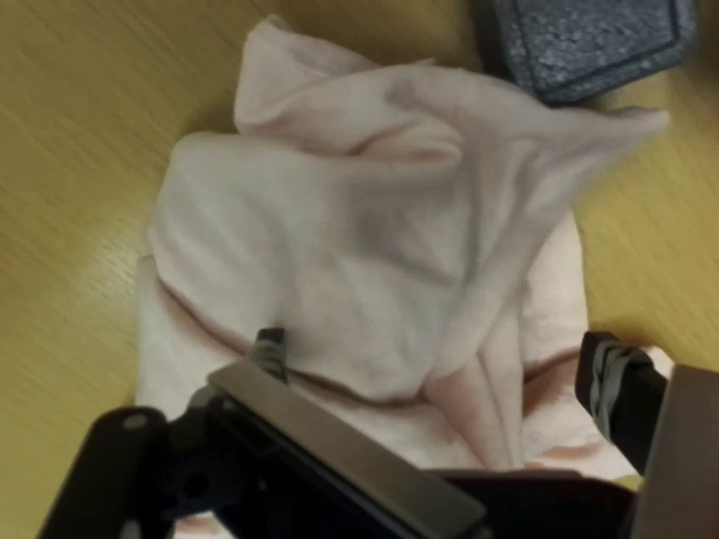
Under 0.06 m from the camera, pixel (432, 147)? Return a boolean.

false

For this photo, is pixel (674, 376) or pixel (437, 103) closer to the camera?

pixel (674, 376)

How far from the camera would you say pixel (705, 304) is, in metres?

about 0.221 m

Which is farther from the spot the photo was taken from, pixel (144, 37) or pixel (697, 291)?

pixel (697, 291)

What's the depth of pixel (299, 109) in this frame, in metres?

about 0.157 m

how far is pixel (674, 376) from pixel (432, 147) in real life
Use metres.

about 0.082 m

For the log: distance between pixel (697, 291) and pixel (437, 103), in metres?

about 0.137 m

